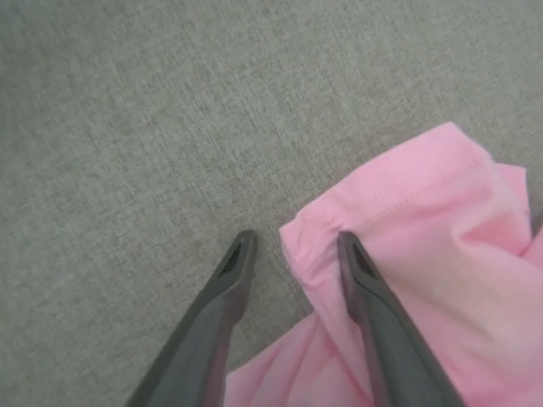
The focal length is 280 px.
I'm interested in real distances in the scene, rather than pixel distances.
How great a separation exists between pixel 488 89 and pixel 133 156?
0.511ft

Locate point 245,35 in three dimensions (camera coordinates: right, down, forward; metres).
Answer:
(-0.010, -0.061, 0.101)

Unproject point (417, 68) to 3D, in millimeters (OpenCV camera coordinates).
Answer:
(62, -58, 113)

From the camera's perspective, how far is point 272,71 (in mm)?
101

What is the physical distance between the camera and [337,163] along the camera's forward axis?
10.3cm

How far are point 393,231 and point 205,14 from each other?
101 millimetres

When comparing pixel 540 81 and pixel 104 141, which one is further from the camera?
pixel 540 81

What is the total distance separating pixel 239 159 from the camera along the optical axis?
0.099 metres

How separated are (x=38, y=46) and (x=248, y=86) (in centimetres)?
6.9

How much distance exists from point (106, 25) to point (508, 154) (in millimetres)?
174

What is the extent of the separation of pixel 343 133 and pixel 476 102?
0.072 meters

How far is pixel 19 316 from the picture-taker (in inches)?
3.80

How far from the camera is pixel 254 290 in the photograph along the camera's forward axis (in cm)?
9.9

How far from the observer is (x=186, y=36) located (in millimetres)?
98

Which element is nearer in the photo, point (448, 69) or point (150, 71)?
point (150, 71)

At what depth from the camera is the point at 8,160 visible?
0.310 feet

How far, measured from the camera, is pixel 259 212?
0.325 feet

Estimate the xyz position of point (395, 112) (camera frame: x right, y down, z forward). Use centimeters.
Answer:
(5.0, -3.7, 10.9)

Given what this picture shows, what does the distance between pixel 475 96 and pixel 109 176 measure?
15.5cm

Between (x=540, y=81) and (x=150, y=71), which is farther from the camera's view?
(x=540, y=81)

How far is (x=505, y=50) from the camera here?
0.127 meters
